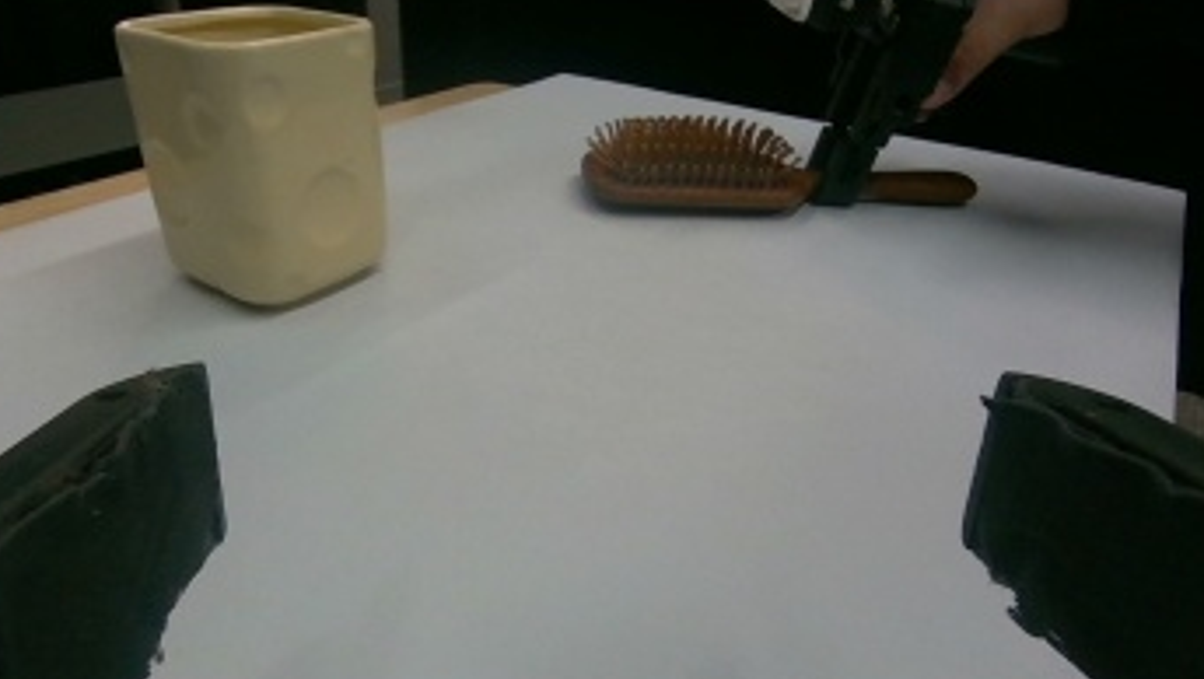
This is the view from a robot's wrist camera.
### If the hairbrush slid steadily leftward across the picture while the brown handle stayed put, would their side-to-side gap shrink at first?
no

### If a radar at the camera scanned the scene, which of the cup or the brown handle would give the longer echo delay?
the brown handle

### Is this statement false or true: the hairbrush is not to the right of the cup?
false

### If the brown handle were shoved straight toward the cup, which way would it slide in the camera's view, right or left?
left

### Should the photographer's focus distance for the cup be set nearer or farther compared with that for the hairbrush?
nearer

